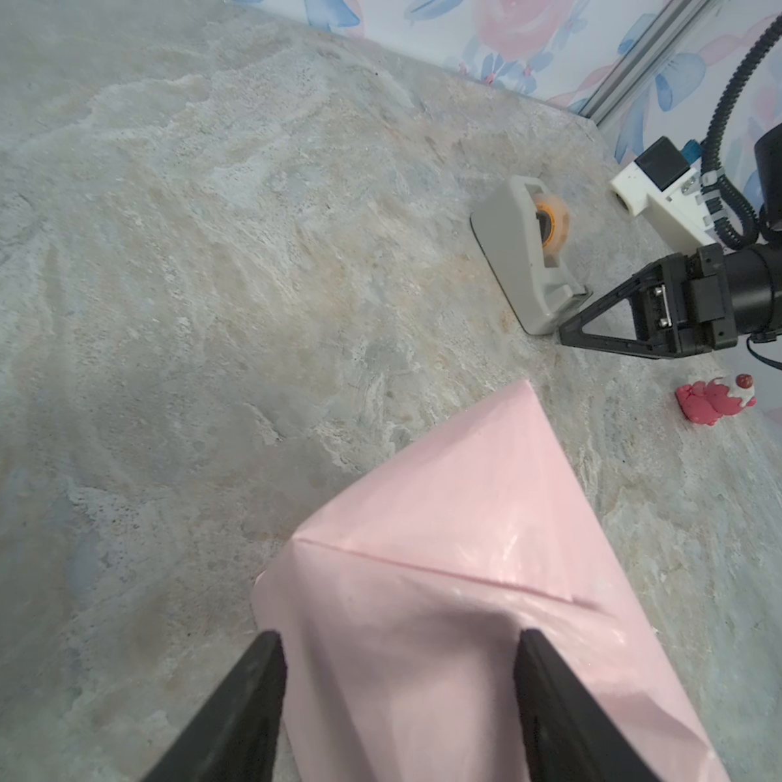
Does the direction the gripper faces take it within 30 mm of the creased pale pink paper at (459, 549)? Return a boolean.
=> True
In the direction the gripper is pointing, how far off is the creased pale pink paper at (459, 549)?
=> 0.015 m
